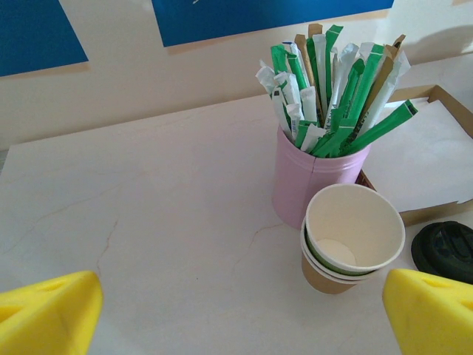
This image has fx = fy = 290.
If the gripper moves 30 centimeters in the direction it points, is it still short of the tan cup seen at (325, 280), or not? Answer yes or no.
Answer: No
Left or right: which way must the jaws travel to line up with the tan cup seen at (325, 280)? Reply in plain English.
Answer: The side of the gripper that the tan cup seen at (325, 280) is on is the right.
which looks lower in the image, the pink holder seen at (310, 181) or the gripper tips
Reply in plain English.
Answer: The gripper tips are lower in the image.
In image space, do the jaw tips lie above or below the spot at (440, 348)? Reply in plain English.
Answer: In the image, the jaw tips are above the spot at (440, 348).
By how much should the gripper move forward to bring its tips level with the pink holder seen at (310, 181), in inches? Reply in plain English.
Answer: In the pointing direction, the distance still to close between the jaws and the pink holder seen at (310, 181) is 8.5 inches.
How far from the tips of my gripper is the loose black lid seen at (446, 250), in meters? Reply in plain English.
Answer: The separation between the fingertips and the loose black lid seen at (446, 250) measures 0.360 meters.
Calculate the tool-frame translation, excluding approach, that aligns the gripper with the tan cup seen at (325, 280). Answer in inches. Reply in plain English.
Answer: To line the gripper up with the tan cup seen at (325, 280) in its own frame, it should move 3.4 inches right and 5.9 inches down.
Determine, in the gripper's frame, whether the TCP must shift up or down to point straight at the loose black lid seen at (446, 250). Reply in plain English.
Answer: In the end effector's frame, the vertical direction toward the loose black lid seen at (446, 250) is down.
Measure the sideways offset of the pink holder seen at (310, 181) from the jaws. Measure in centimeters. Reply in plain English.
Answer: To line the gripper up with the pink holder seen at (310, 181), it needs to move 7.7 centimeters right.
